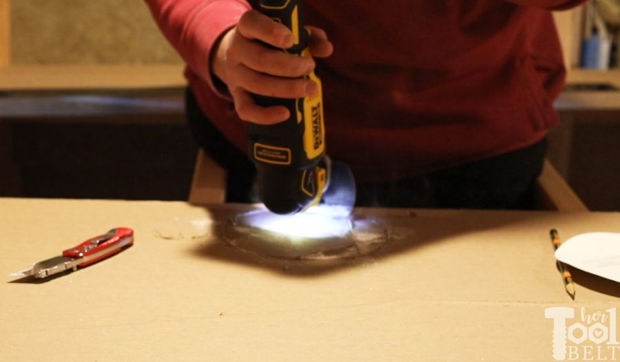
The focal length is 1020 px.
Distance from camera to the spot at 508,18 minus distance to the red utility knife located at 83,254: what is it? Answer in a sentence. From the viewpoint, the spot at 508,18 is farther than the red utility knife located at 83,254 by approximately 0.28m.
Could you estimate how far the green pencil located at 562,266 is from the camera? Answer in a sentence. The z-distance from the camera to the green pencil located at 562,266 is 1.25m.
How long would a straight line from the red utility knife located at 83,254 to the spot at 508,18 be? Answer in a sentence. The estimated distance from the spot at 508,18 to the red utility knife located at 83,254 is 0.72m.
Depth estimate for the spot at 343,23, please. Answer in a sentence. From the viewpoint of this photo, the spot at 343,23 is 1.48m away.
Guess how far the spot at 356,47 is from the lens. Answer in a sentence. In this image, the depth of the spot at 356,47 is roughly 1.50m.
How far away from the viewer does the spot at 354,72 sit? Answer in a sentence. The photo places the spot at 354,72 at a depth of 1.53m.
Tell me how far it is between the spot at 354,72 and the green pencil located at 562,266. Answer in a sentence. The segment joining the spot at 354,72 and the green pencil located at 562,266 has a length of 0.45m.
